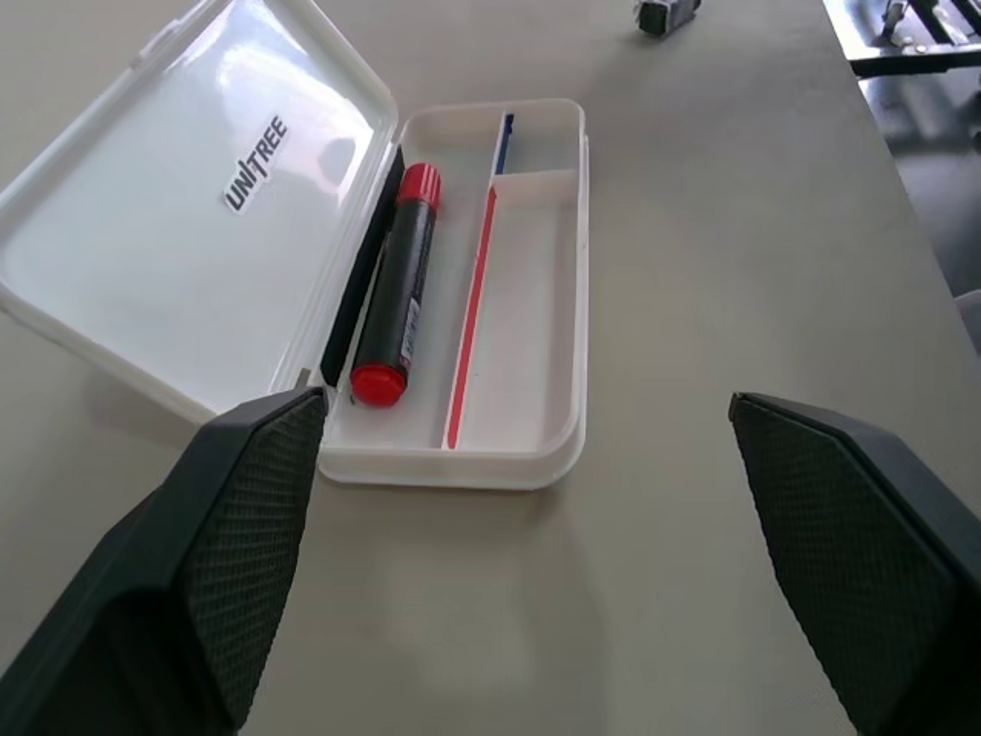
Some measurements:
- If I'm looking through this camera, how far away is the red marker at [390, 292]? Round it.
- It's about 23 centimetres away.
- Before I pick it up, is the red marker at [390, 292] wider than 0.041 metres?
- nope
